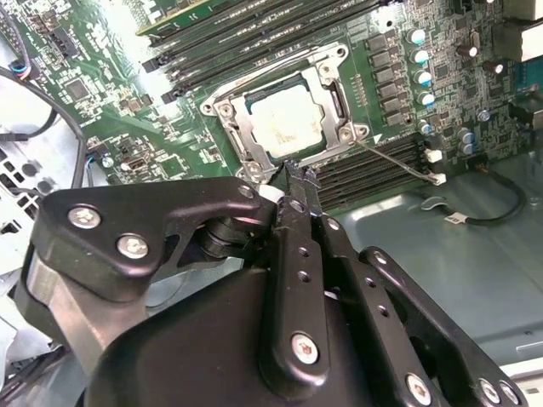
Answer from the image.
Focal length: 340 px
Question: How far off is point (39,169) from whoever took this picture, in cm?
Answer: It's 26.6 centimeters away.

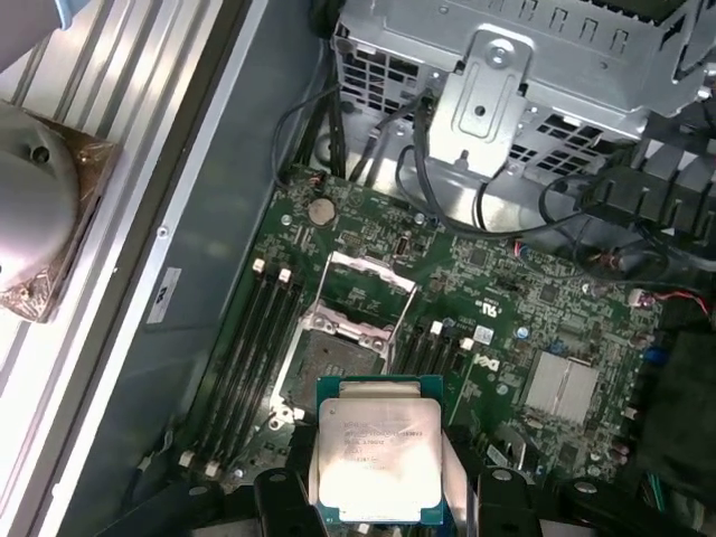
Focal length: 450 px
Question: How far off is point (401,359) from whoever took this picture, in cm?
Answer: It's 32.6 centimeters away.

